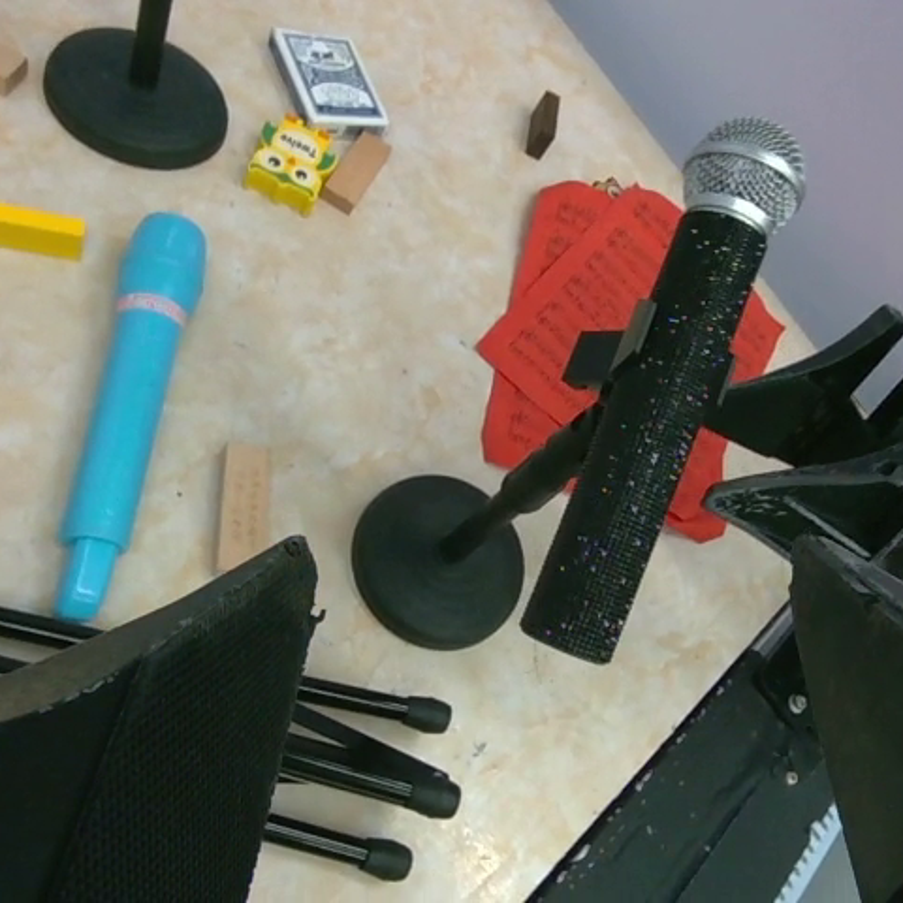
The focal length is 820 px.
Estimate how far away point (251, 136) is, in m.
0.578
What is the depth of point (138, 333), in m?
0.434
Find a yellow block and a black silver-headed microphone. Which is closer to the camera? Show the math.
Yellow block: pixel (15, 226), depth ≈ 44.1 cm
Black silver-headed microphone: pixel (742, 170), depth ≈ 32.7 cm
Depths: 32.7 < 44.1
Answer: black silver-headed microphone
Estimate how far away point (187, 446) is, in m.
0.458
